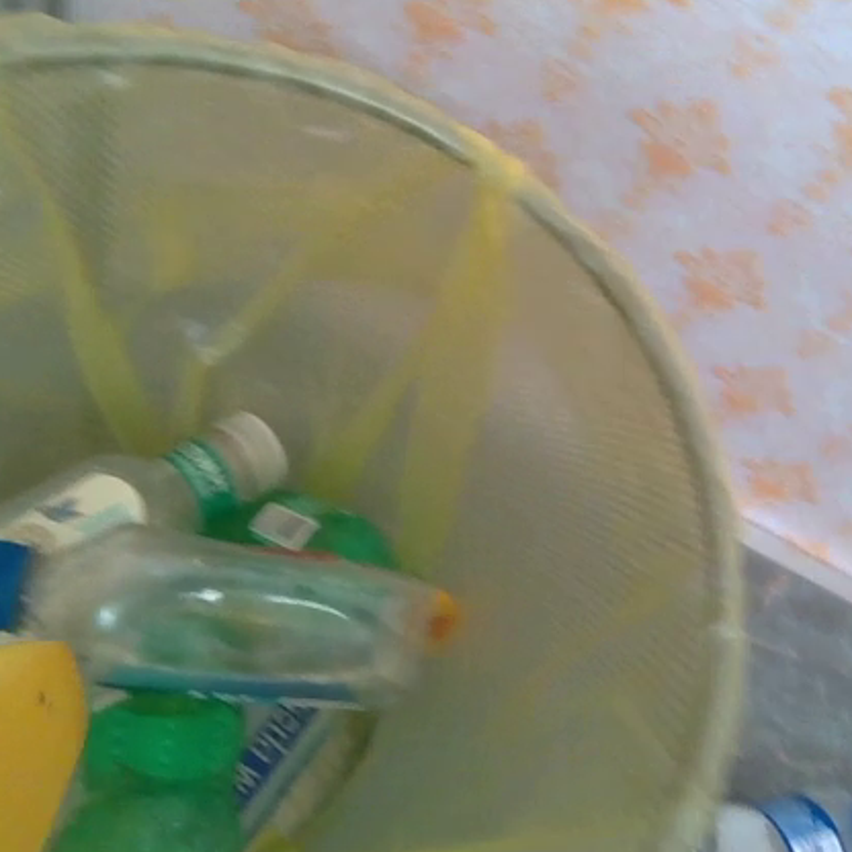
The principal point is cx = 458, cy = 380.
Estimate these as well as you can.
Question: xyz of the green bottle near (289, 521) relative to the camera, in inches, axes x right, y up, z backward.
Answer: (-3.1, -2.6, -14.7)

